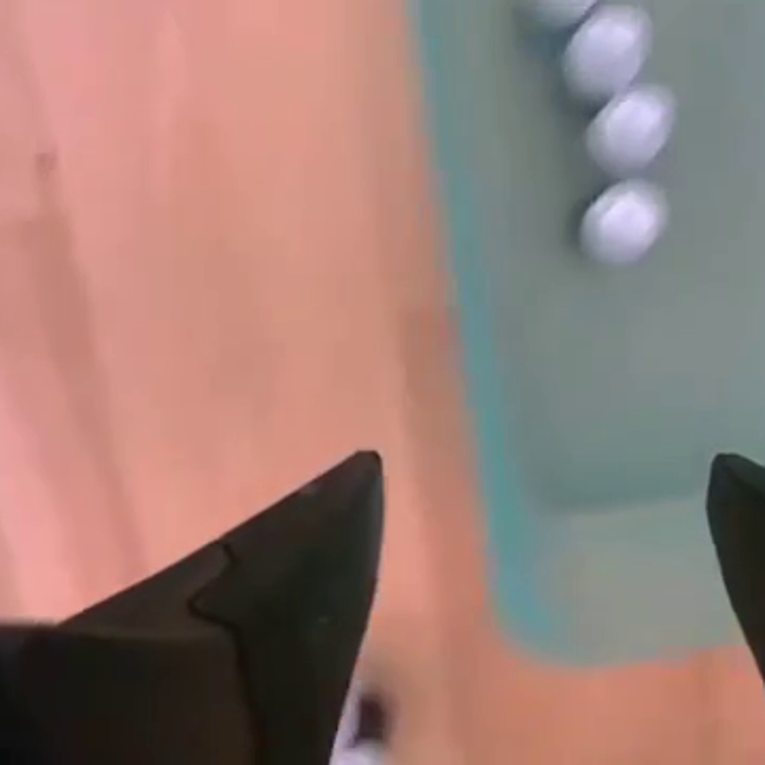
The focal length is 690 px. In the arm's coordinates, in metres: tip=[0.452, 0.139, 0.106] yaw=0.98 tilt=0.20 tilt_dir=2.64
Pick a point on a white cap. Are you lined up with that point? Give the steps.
White cap: pixel (625, 219)
Spot straight below the gripper: (527, 387)
Error right in the image ≈ 0.022 m
Error up in the image ≈ 0.048 m
Image right, in the arm's axes = (cos(yaw), sin(yaw)) = (cos(0.98), sin(0.98)) = (0.557, 0.830)
Image up, in the arm's axes = (-sin(yaw), cos(yaw)) = (-0.830, 0.557)
Move = error right × image right + error up × image up = 0.022 × (0.557, 0.830) + 0.048 × (-0.830, 0.557) = (-0.028, 0.045) m
Goal = tip + move = (0.452, 0.139) + (-0.028, 0.045) = (0.424, 0.184) m
Length of the move = √((-0.028)² + 0.045²) = 0.053 m
Lined up (within 0.02 m)? 0.053 ≥ 0.02, so no
